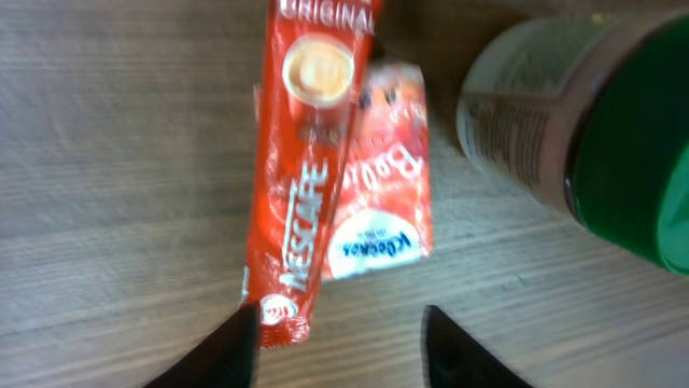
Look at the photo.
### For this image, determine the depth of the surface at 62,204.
0.121 metres

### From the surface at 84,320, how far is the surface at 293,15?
0.144 metres

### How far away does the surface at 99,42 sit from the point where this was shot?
0.105 metres

